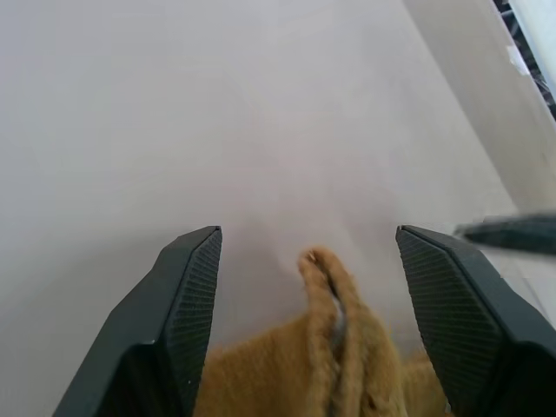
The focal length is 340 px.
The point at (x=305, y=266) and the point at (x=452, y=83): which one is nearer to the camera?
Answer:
The point at (x=305, y=266)
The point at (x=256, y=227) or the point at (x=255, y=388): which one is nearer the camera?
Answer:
The point at (x=255, y=388)
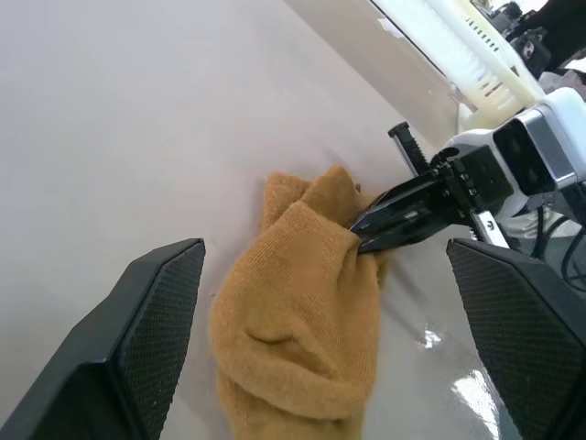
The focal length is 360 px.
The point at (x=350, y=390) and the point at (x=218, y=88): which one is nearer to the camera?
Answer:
The point at (x=350, y=390)
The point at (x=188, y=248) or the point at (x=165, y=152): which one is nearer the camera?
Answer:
The point at (x=188, y=248)
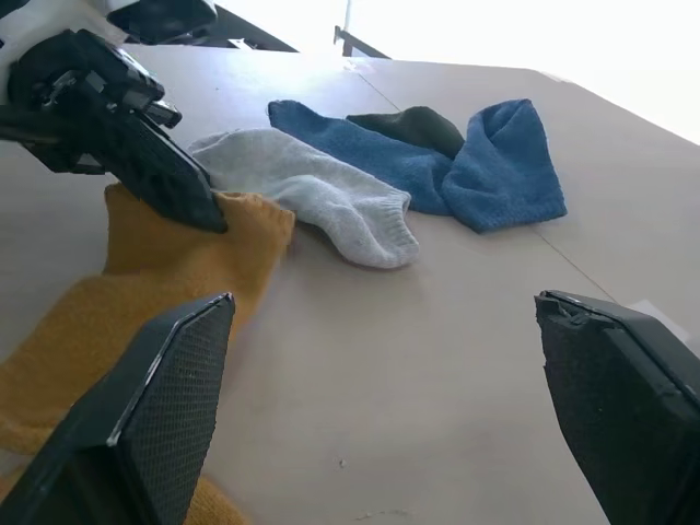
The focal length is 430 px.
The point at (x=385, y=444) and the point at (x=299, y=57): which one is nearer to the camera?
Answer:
The point at (x=385, y=444)
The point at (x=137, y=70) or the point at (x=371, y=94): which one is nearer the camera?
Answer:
The point at (x=137, y=70)
